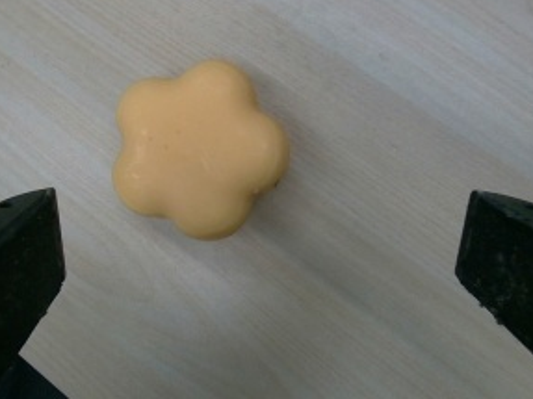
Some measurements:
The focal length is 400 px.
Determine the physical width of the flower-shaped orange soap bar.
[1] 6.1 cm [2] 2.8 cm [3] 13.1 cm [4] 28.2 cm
1

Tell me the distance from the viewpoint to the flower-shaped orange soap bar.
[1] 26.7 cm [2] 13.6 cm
2

